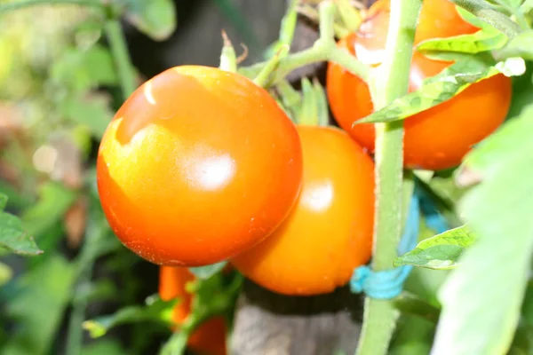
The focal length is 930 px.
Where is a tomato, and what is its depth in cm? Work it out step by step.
Pixel: (198, 167)
Endpoints: (109, 222), (283, 114)
Size in pixels = sqrt((283 - 109)^2 + (222 - 114)^2) = 205 px
Physical size: about 6.3 cm
Distance from the camera = focal length * physical size / size in pixels = 930 * 6.3 / 205 = 28.6 cm
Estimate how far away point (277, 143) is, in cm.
29.4
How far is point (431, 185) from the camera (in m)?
0.389
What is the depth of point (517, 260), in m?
0.177
